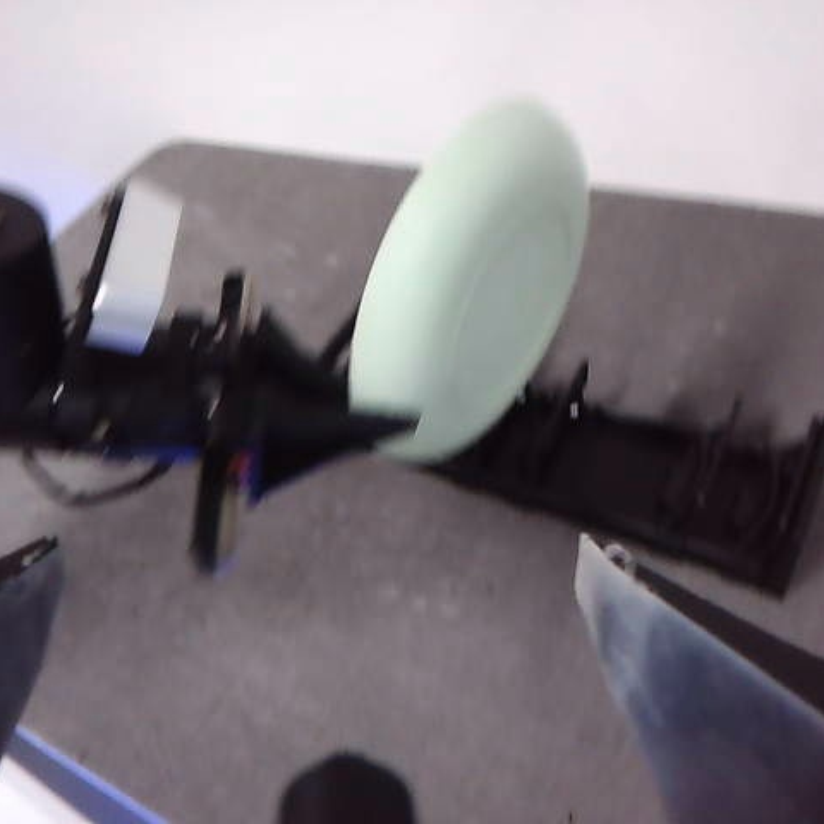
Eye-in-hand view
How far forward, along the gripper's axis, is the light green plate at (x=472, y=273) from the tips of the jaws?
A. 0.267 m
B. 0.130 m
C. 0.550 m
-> A.
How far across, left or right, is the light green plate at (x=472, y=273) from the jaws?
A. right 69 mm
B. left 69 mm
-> A.
